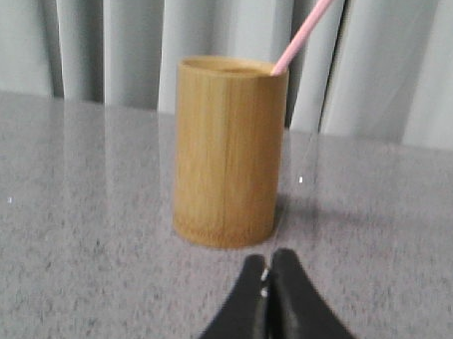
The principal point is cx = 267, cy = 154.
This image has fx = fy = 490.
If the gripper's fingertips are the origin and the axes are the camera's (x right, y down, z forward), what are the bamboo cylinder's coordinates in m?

(-0.026, -0.066, 0.201)

